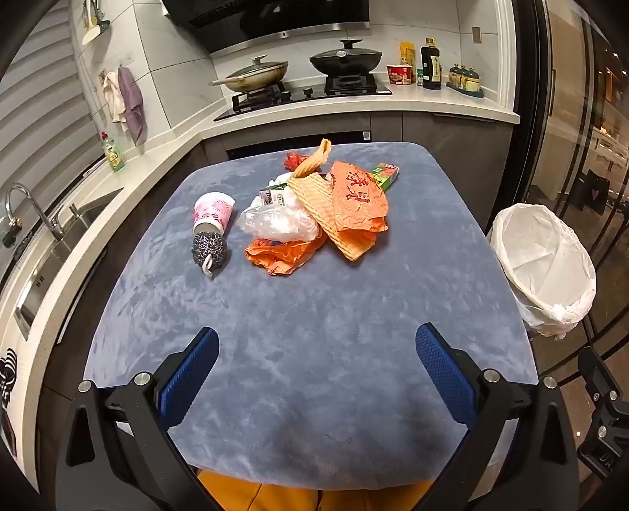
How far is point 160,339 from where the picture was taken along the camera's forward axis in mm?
275

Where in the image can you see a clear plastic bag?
[275,220]

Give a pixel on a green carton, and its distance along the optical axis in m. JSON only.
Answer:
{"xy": [387, 173], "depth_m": 0.412}

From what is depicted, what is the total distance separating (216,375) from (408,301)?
0.24 m

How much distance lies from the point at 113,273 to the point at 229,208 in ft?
1.33

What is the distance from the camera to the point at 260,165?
1.883ft

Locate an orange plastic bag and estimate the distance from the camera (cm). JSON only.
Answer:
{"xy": [355, 196], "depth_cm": 30.9}

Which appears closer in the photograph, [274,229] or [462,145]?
[274,229]

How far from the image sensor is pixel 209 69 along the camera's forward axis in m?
0.98

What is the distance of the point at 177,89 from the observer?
0.78 metres

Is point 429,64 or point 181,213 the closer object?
point 181,213

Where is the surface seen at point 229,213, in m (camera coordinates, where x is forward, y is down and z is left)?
(0.407, -0.075, 0.152)

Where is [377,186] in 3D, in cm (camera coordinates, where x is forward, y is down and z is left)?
(33.8, -10.2, -9.2)

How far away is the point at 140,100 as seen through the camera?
66.1cm

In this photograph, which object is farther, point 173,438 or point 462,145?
point 462,145

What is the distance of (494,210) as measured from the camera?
94.6 centimetres

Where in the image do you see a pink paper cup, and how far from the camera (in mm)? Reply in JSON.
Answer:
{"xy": [212, 212], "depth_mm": 375}

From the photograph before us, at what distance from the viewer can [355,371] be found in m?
0.23

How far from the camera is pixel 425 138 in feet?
2.53

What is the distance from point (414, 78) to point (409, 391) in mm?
1375

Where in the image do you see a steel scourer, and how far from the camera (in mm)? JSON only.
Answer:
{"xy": [208, 249], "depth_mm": 322}

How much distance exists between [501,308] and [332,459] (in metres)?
0.26

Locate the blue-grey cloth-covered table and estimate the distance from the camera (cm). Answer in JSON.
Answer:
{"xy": [314, 314], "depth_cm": 27.8}
